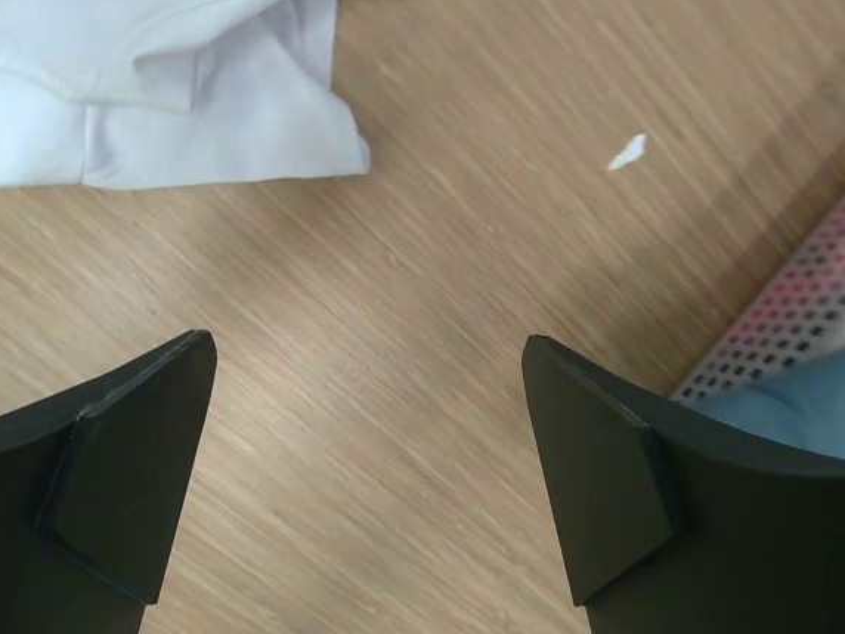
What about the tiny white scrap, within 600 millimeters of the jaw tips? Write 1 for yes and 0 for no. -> 1
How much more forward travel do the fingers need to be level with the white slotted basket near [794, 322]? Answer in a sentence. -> The remaining forward travel before the fingers are even with the white slotted basket is 95 millimeters.
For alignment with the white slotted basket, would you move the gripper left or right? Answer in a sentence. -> To grasp the white slotted basket, the jaws have to slide right.
